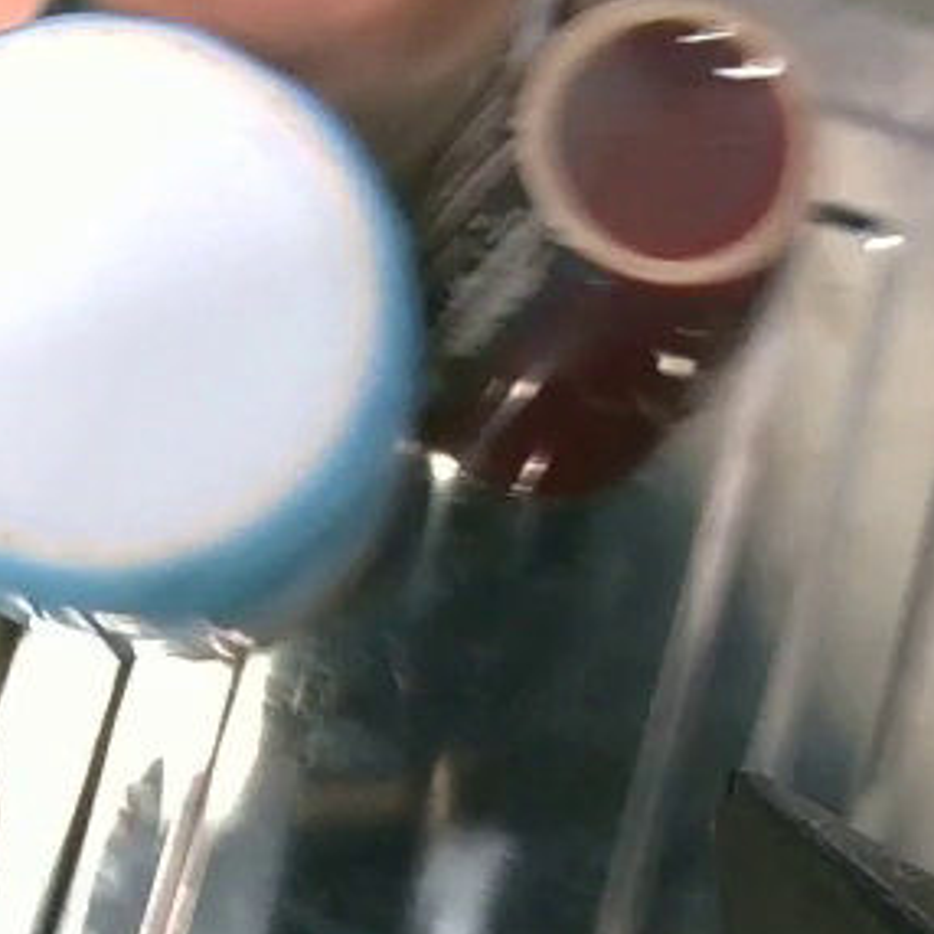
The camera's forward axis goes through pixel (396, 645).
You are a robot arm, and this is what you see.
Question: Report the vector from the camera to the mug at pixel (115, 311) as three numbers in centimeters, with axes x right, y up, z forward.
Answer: (-3.6, 4.2, 16.2)

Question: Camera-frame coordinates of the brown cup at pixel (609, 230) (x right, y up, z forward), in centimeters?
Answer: (2.8, 5.6, 17.2)

